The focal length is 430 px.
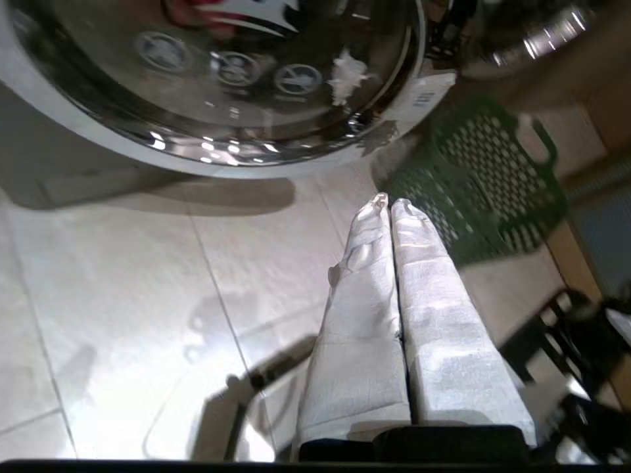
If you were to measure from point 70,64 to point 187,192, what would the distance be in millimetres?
522

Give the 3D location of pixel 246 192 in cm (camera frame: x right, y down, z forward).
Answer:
(-17.5, -11.4, 113.2)

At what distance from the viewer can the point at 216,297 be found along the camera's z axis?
1009mm

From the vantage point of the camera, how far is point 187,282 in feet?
3.292

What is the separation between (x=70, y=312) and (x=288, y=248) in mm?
492

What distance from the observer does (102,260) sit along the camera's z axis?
38.16 inches

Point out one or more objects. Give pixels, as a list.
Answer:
- door (211, 85)

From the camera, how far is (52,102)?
58.3 cm

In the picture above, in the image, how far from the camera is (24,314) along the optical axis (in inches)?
35.06

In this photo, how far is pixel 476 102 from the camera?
106.3cm

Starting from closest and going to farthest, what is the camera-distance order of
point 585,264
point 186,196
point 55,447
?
point 55,447
point 186,196
point 585,264

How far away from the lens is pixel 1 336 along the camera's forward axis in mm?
865

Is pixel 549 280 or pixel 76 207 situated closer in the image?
pixel 76 207

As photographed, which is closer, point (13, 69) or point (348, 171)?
point (13, 69)

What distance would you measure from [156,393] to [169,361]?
2.66 inches

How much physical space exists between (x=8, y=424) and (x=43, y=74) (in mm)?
647

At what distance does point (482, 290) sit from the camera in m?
1.370

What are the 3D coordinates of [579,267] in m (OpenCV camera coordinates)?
(0.929, 0.110, 1.419)
